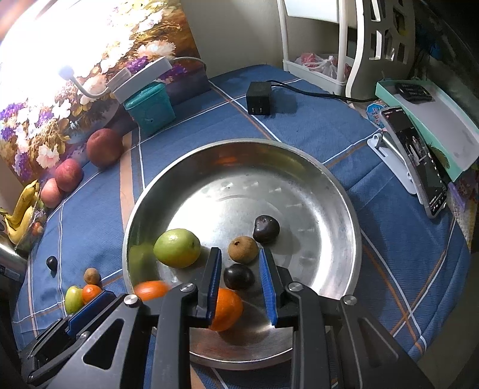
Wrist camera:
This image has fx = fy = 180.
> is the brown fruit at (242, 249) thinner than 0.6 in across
no
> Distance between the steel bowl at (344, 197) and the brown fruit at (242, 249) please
Around 4.2 in, point to point.
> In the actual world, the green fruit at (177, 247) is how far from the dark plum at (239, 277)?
It comes to 2.4 in.
